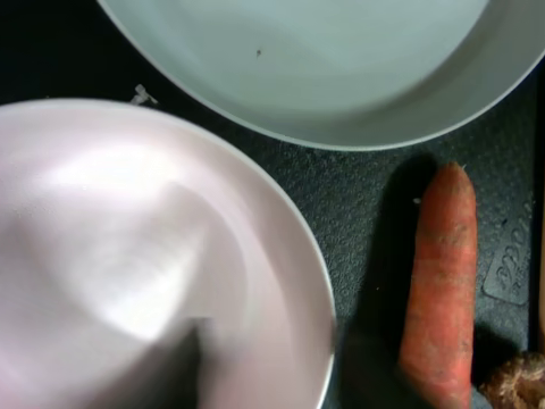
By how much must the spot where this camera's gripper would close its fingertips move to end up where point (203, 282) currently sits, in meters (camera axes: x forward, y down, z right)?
(0.026, -0.008, -0.023)

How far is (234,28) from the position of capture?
131 millimetres

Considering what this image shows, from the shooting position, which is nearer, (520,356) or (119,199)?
(119,199)

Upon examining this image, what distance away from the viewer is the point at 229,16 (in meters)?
0.130

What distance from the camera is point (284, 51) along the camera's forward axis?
135mm

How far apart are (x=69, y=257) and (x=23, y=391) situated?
43 mm

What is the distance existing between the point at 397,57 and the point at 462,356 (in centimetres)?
11.7

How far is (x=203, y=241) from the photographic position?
0.388ft

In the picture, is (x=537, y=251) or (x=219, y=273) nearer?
(x=219, y=273)

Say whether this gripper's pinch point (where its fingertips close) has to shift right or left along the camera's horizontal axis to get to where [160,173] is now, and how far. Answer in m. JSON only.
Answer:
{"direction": "left", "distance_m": 0.033}

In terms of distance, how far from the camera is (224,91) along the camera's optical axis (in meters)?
0.133

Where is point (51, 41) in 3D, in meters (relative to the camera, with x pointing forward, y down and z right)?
(0.122, -0.054, -0.073)

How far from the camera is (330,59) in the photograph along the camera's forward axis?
13.9cm

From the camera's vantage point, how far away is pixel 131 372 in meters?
0.123

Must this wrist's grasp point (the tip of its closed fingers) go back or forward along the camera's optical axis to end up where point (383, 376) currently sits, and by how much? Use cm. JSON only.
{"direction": "back", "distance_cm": 3.2}

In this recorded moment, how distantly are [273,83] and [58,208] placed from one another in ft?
0.269

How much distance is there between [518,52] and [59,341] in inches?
7.86

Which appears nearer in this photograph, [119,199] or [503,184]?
[119,199]

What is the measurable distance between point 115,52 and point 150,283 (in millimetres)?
79

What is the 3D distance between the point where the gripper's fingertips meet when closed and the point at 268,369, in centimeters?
2.3

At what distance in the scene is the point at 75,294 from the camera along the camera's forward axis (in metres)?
0.117

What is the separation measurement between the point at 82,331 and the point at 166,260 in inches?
1.38

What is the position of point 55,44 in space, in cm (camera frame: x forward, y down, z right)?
(12.2, -5.3, -7.2)

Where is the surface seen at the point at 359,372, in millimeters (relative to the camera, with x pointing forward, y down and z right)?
(68, 31, 16)

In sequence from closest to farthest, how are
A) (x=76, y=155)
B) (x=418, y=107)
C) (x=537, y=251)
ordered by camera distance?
(x=76, y=155)
(x=418, y=107)
(x=537, y=251)

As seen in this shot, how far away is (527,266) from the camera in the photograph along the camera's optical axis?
0.166 m

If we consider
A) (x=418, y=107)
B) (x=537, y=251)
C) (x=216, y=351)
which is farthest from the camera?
(x=537, y=251)
